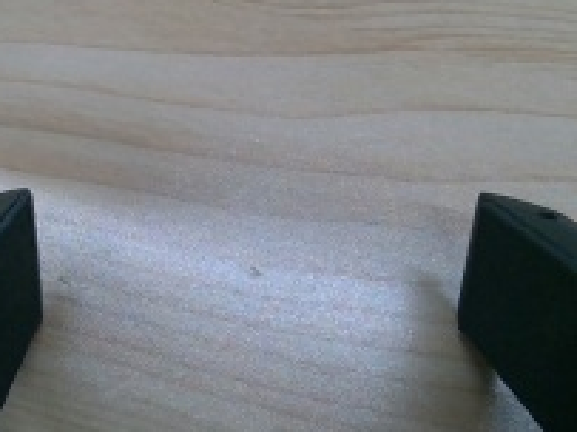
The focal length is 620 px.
Compared to the point at (15, 245), how much farther from the lens is the point at (390, 342)?
(A) 2.2 inches (B) 1.0 inches (C) 4.6 inches
-> (B)
Work out how far the point at (55, 61) is from the camera's viewpoint.
(A) 4.8 inches (B) 7.2 inches
-> (A)
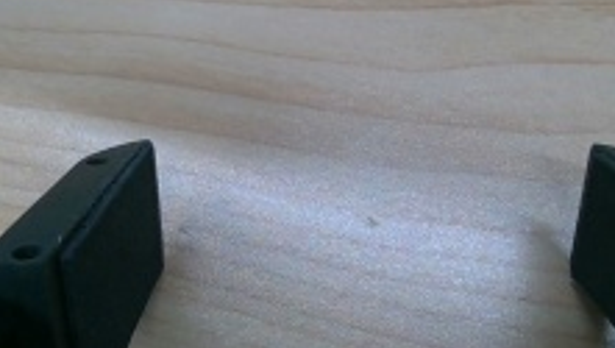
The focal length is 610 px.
Work out how far the point at (360, 240) is from the camera's viewpoint.
(A) 4.1 inches (B) 2.0 inches
-> (A)
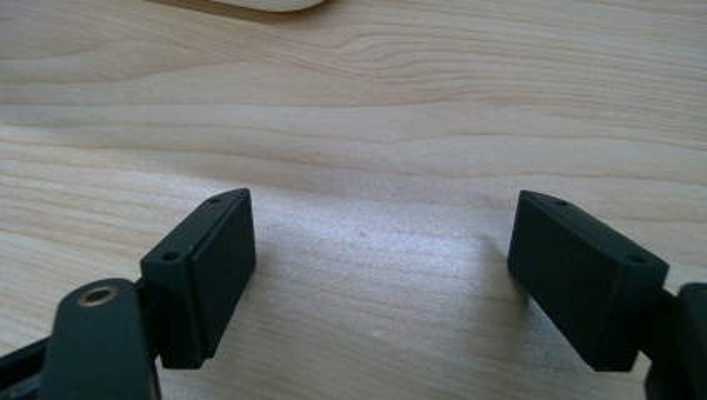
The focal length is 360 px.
Work out how far the point at (477, 52) is from the camera's viewpoint.
(A) 5.6 inches (B) 3.9 inches
-> (A)
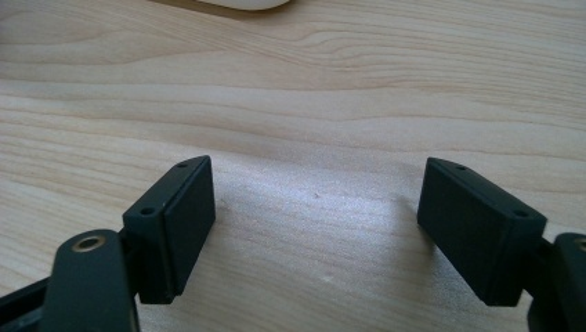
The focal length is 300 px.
Work out how far the point at (326, 108) is from the camera's viewpoint.
(A) 1.2 inches (B) 4.9 inches (C) 10.0 inches (D) 2.4 inches
-> (B)
